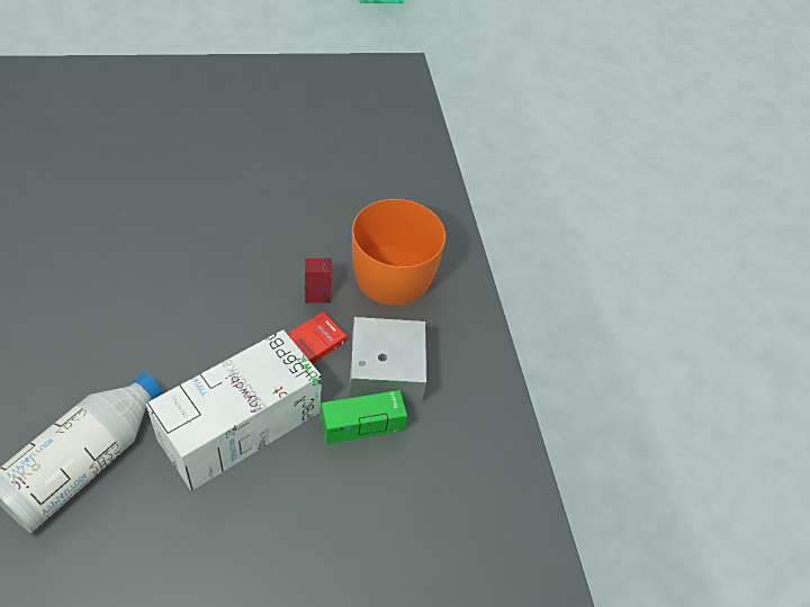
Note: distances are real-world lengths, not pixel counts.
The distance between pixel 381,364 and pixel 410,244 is 21.4 centimetres.
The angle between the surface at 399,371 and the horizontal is 0 deg.
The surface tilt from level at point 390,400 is 0 deg.
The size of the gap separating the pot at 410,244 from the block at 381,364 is 4.8 centimetres.
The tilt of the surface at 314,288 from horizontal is 90 deg.
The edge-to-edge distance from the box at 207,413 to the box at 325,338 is 2.0 centimetres.
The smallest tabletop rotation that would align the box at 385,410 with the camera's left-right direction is 14 deg.
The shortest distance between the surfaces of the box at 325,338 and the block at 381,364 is 0.6 centimetres.
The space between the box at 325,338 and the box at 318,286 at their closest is 2.2 centimetres.
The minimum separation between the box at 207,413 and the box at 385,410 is 0.6 centimetres.
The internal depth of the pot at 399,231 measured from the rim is 7.7 centimetres.
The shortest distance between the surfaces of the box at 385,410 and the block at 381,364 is 0.5 centimetres.
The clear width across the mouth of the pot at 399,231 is 10.8 centimetres.
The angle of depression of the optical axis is 52 deg.
